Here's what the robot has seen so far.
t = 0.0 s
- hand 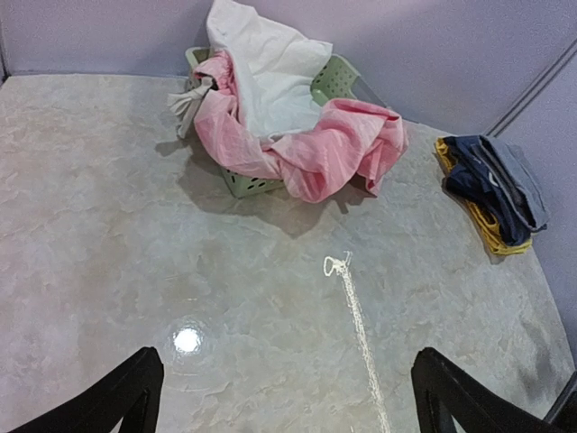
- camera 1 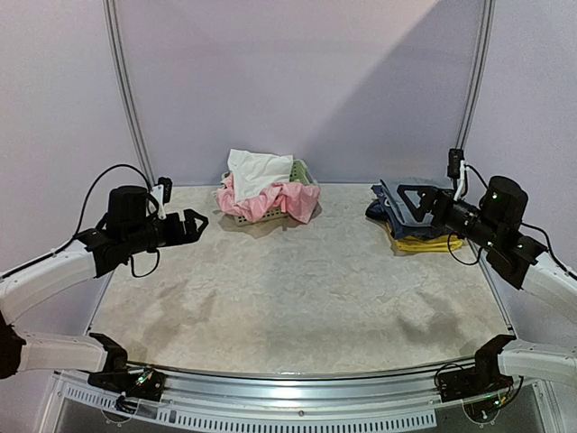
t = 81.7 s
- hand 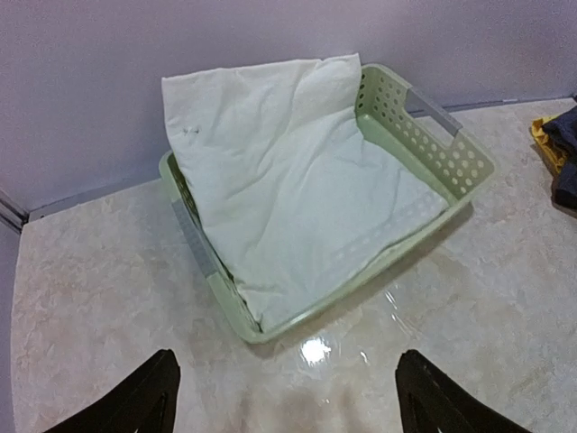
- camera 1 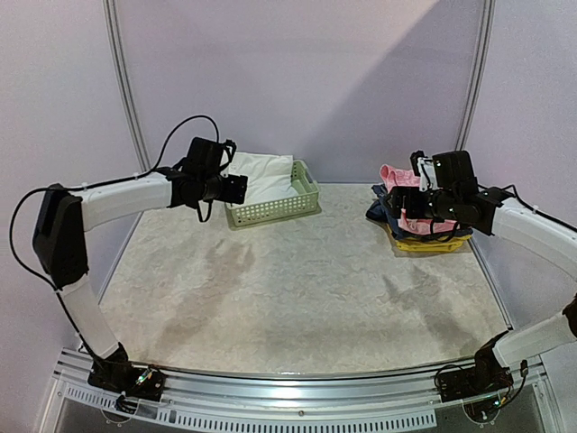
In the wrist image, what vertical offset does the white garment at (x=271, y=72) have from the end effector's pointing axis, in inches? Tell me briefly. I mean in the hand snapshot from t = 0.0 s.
Nudge it 3.8 inches up.
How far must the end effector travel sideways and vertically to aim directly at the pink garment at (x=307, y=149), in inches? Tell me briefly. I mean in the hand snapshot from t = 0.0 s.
Go 0.7 inches right and 0.8 inches up.
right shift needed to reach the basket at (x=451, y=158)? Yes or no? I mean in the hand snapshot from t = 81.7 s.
yes
